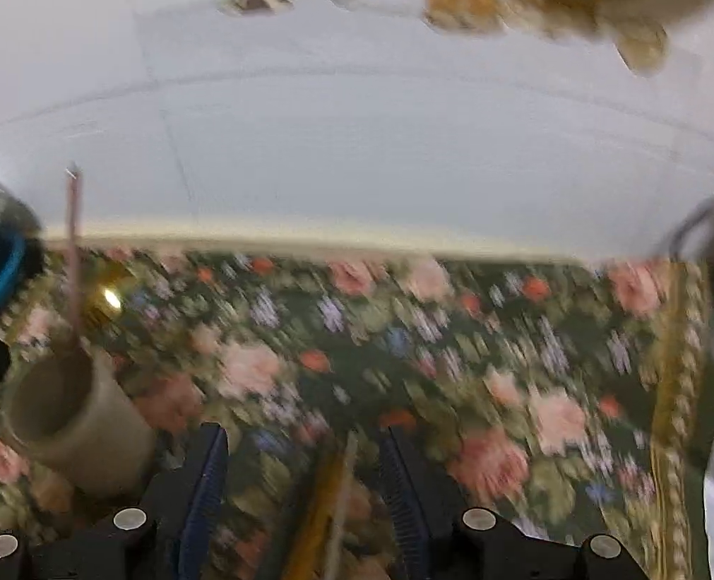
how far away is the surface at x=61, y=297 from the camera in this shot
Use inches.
16.5 in
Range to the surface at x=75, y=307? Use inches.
9.6 in
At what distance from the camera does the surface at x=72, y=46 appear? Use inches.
10.9 in
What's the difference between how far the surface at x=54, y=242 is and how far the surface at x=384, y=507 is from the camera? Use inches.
6.7 in
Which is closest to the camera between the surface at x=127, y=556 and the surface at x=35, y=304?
the surface at x=127, y=556
